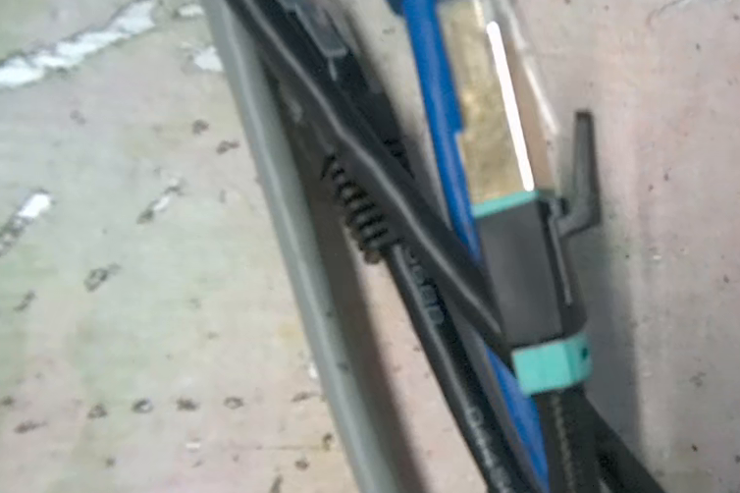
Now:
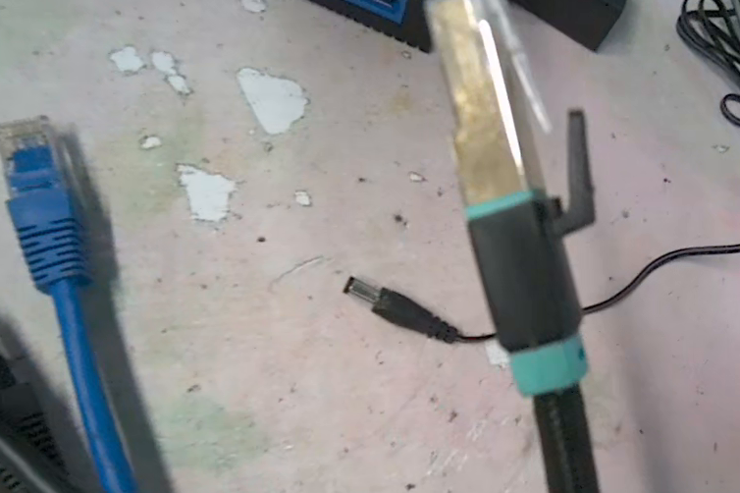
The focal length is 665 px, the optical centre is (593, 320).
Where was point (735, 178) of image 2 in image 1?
out of view
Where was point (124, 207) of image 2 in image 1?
out of view
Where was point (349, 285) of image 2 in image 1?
out of view
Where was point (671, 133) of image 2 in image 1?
out of view
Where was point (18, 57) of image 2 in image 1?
out of view
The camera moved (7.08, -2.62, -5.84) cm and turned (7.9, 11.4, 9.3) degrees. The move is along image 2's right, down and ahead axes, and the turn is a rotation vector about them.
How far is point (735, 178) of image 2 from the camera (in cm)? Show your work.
Same point in image 1: out of view, so can't triangulate
Depth ≈ 29.0 cm
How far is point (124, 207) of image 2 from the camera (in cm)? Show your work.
Same point in image 1: out of view, so can't triangulate
Depth ≈ 18.0 cm
